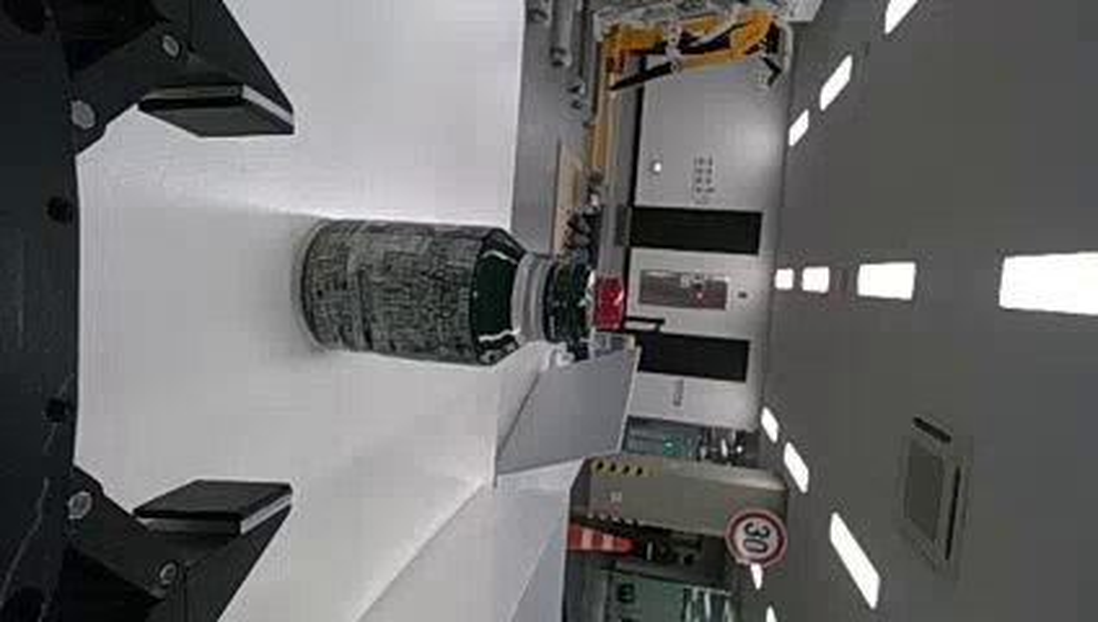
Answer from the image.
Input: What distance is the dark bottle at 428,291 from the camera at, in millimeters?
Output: It's roughly 243 millimeters from the lens.
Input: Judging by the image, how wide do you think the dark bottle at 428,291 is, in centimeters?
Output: Looks like 6 centimeters.
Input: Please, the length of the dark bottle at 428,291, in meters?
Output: Around 0.13 meters, longest side.
